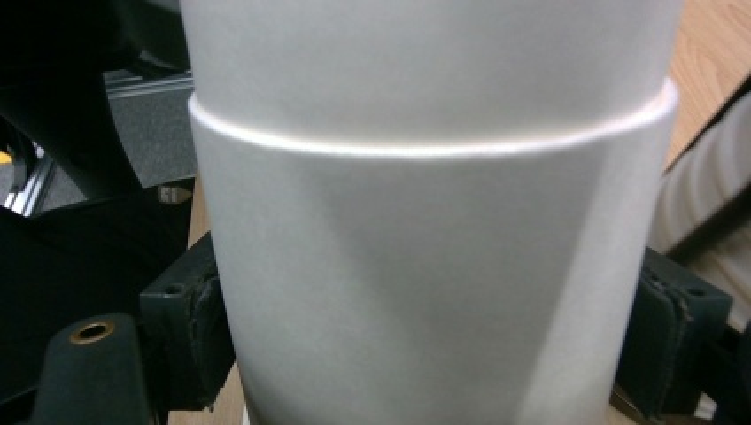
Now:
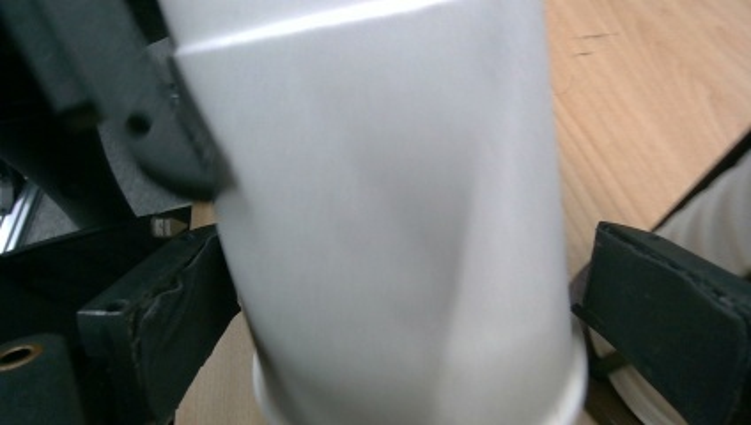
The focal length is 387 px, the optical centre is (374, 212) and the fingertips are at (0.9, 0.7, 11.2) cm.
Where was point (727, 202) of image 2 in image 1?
[713, 150]
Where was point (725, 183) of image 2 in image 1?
[713, 134]
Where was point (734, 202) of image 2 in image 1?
[720, 149]
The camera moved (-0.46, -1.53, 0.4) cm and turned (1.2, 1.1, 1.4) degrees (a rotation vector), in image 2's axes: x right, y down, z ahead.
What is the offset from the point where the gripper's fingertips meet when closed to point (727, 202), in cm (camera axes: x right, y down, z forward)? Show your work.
Match in image 1: (713, 150)
Lens distortion: small
Corrected for the turn = (713, 150) rotated by (-1.2, -1.1, -1.4) degrees = (698, 151)
Shift in y = 151 - 202 = -51 px
Pixels from centre = 151 - 212 = -61 px
Depth = (focal length × move down - pixels from centre × move ahead) / shift = (387 × (-1.53) - (-61) × 0.4) / (-51) = (-592.11 - (-24.4)) / (-51) = -567.71 / (-51) = 11.1 cm
Right of the camera = (x - centre x) × depth / focal length = (727 - 374) × 11.1 / 387 = 10.1 cm
Down from the camera = (y - centre y) × depth / focal length = (202 - 212) × 11.1 / 387 = -0.3 cm
Offset = (right, down, depth) - fingertips = (10.1, -0.3, 11.1) - (0.9, 0.7, 11.2) = (9.2, -1.0, -0.1) cm
Would closing now pinch that exact spot? no
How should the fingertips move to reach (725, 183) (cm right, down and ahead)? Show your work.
Match in image 1: (713, 134)
Lens distortion: small
Corrected for the turn = (713, 134) rotated by (-1.2, -1.1, -1.4) degrees = (697, 136)
Shift in y = 136 - 183 = -47 px
Pixels from centre = 136 - 212 = -76 px
Depth = (focal length × move down - pixels from centre × move ahead) / shift = (387 × (-1.53) - (-76) × 0.4) / (-47) = (-592.11 - (-30.4)) / (-47) = -561.71 / (-47) = 12.0 cm
Right of the camera = (x - centre x) × depth / focal length = (725 - 374) × 12.0 / 387 = 10.9 cm
Down from the camera = (y - centre y) × depth / focal length = (183 - 212) × 12.0 / 387 = -0.9 cm
Offset = (right, down, depth) - fingertips = (10.9, -0.9, 12.0) - (0.9, 0.7, 11.2) = (10.0, -1.6, 0.8) cm
Would closing now pinch that exact spot? no
